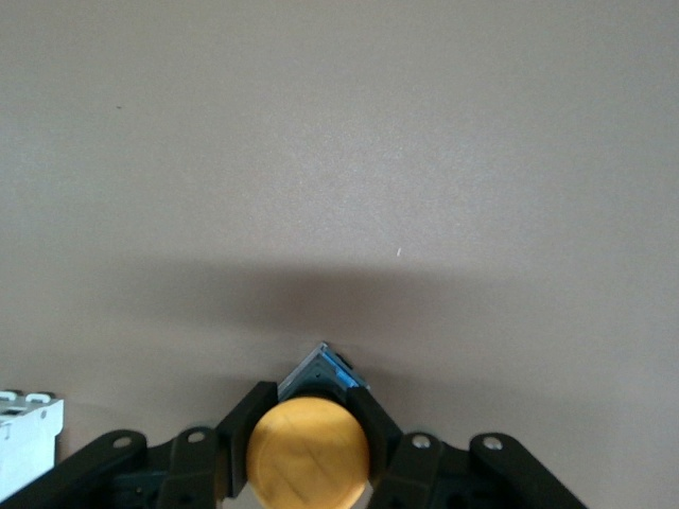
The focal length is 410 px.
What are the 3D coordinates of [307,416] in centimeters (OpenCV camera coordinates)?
(-1.1, 4.9, 12.6)

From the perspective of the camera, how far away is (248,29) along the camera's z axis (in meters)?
0.196

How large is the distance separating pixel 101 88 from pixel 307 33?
0.342 feet

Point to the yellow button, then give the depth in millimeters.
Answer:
(309, 455), 121 millimeters

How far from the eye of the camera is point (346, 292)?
199 millimetres

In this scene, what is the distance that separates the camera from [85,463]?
0.327 feet

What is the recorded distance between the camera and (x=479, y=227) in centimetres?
19.5

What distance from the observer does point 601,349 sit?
196 millimetres

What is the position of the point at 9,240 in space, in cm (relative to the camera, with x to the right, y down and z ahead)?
(-16.7, -0.8, 20.3)

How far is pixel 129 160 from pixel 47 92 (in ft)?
0.174

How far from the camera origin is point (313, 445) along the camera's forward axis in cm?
12.2

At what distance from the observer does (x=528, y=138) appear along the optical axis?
193 millimetres

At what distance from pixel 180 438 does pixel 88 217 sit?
14.0 cm

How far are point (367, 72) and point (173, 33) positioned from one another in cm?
9.6

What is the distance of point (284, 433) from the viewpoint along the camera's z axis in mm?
123
